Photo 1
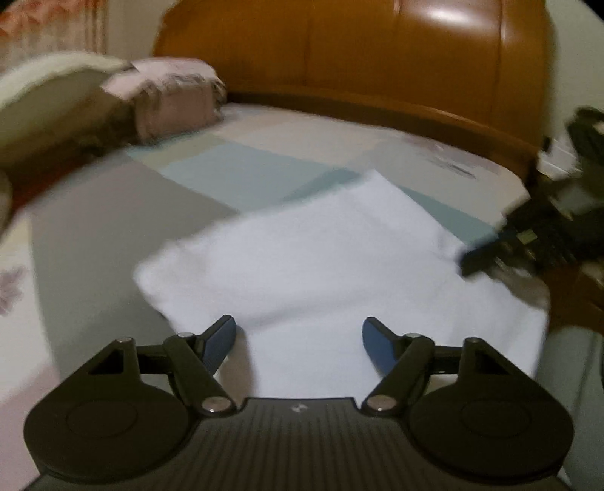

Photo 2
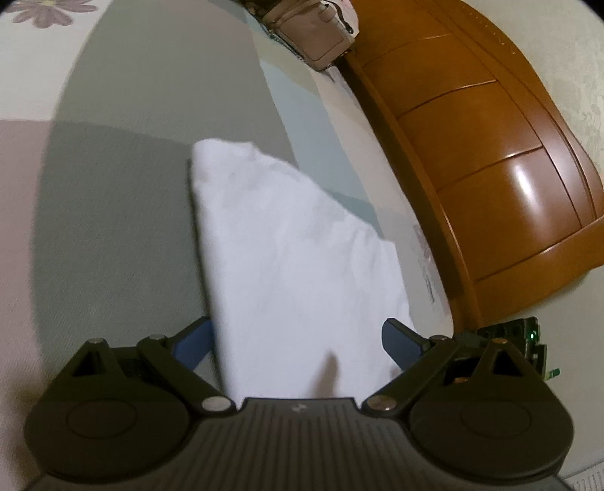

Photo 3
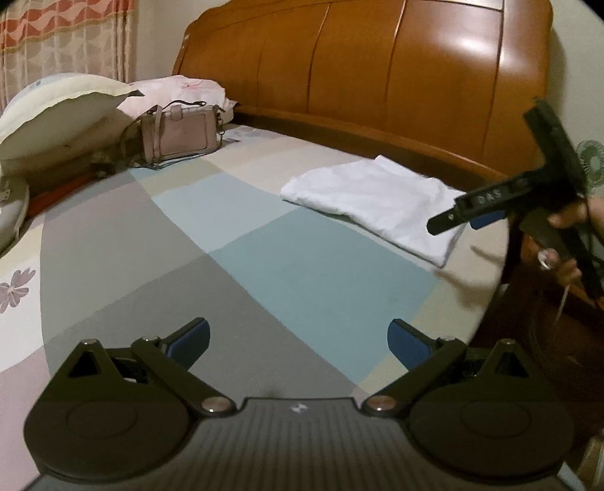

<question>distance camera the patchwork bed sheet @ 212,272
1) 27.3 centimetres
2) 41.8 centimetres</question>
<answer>1</answer>
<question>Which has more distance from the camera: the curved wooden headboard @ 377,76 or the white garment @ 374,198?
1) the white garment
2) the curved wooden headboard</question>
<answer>2</answer>
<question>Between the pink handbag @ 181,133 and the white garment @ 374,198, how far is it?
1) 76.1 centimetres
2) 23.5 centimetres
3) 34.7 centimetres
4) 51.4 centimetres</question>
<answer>4</answer>
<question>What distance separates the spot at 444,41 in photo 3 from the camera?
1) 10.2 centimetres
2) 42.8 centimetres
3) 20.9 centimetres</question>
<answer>2</answer>
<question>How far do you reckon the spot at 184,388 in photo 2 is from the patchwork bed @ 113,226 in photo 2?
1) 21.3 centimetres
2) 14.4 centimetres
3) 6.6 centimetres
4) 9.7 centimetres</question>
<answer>4</answer>
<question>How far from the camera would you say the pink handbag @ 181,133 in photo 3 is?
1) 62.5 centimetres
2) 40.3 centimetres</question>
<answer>1</answer>
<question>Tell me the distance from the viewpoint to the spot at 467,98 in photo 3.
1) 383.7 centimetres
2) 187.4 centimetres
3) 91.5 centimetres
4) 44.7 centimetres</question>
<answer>4</answer>
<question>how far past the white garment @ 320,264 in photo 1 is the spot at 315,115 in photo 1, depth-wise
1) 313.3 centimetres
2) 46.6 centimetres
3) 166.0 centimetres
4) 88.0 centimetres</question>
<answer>2</answer>
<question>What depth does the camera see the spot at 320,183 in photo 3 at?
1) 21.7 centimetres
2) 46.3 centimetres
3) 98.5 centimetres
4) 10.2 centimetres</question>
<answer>2</answer>
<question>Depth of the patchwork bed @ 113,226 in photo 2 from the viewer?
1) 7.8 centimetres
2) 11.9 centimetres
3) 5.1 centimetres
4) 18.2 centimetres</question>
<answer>2</answer>
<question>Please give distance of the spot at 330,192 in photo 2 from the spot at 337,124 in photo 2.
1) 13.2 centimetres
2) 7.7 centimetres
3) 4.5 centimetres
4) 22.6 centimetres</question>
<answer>4</answer>
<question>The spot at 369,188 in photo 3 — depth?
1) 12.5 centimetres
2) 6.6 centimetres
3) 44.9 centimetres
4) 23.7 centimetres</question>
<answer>3</answer>
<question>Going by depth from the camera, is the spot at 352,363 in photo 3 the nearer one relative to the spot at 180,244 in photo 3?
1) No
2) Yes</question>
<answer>2</answer>
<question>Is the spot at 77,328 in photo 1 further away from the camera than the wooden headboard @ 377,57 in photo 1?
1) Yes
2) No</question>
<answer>2</answer>
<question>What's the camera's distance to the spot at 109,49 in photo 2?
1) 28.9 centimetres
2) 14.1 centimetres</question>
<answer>2</answer>
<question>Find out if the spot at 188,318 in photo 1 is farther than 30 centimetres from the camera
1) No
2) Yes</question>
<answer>1</answer>
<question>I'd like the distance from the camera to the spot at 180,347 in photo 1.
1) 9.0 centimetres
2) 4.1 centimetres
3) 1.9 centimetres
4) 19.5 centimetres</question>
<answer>1</answer>
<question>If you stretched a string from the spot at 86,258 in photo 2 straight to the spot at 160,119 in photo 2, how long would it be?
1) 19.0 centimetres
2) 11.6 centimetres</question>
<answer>2</answer>
